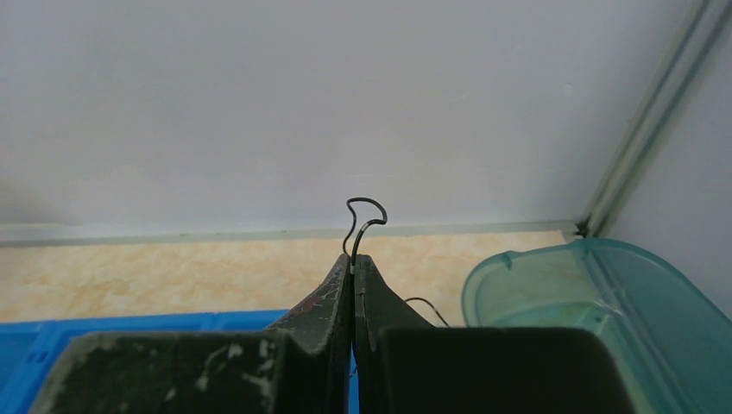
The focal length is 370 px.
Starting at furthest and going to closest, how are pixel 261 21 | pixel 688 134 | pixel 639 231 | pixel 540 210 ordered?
pixel 540 210
pixel 639 231
pixel 688 134
pixel 261 21

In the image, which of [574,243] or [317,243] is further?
[317,243]

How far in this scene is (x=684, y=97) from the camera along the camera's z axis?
0.420 metres

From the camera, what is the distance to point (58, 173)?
0.534 meters

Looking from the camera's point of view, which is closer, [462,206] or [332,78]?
[332,78]

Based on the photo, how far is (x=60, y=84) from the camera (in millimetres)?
440

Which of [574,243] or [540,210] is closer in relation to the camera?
[574,243]

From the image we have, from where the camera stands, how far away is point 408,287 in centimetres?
50.4

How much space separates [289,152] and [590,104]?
0.388 m

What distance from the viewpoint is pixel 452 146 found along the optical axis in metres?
0.502

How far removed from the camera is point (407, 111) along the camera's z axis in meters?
0.466

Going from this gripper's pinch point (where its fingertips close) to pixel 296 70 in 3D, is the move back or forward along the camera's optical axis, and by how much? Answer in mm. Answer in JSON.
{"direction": "forward", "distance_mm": 281}

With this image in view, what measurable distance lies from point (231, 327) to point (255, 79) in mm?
278

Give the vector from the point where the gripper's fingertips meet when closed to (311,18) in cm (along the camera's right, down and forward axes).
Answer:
(-5.4, -22.2, 24.2)

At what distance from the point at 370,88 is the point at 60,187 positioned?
1.602 feet

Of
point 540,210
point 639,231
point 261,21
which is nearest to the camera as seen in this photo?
point 261,21

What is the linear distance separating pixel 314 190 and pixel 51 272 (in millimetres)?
404

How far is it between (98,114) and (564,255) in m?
0.619

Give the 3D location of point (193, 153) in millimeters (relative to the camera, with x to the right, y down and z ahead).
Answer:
(-237, -78, 511)

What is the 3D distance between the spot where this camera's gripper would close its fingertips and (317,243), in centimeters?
42.4

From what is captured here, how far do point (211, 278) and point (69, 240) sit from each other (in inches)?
10.52

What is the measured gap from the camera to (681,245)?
43.5cm

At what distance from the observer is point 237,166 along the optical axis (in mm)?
525

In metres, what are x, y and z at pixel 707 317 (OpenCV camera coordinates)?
(0.344, 0.109, 0.372)

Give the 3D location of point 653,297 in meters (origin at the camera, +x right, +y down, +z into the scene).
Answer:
(0.326, 0.101, 0.419)

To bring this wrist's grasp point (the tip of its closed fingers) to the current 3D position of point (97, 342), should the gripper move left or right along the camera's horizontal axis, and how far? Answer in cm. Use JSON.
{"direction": "left", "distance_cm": 2.0}

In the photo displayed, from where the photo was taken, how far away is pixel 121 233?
59.7 cm
